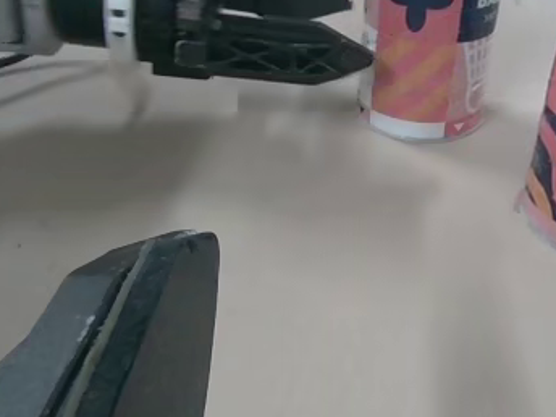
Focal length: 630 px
What distance separates the point at [133, 128] from the camera?
A) 0.087 m
B) 0.167 m
C) 0.318 m
D) 0.607 m
C
What distance separates the point at [555, 223] from the camera?
A) 0.237 m
B) 0.386 m
A
What distance separates the point at [197, 8] from the camera?
A) 0.277 m
B) 0.468 m
A
